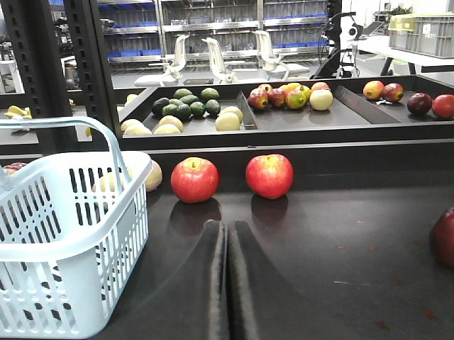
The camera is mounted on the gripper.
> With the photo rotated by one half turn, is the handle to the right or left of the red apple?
right
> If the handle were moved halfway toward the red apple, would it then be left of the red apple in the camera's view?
yes
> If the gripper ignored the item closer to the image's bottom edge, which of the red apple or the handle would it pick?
the handle
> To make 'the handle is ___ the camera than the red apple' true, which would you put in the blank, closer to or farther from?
closer to
